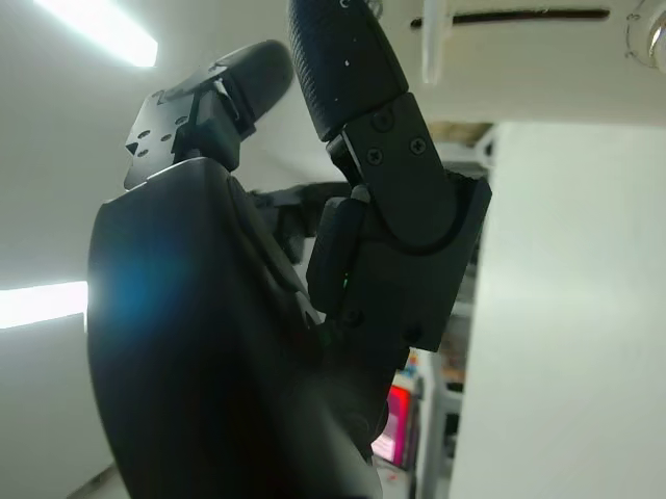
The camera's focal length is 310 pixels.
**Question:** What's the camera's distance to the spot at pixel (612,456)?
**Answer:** The camera is 0.190 m from the spot at pixel (612,456).

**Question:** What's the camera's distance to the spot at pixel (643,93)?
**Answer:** The camera is 0.128 m from the spot at pixel (643,93).

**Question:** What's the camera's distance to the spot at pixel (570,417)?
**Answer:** The camera is 0.248 m from the spot at pixel (570,417).

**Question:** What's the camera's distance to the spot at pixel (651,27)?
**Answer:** The camera is 0.102 m from the spot at pixel (651,27).

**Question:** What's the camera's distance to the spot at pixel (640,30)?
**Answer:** The camera is 0.105 m from the spot at pixel (640,30).

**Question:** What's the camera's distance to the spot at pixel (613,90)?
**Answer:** The camera is 0.132 m from the spot at pixel (613,90).

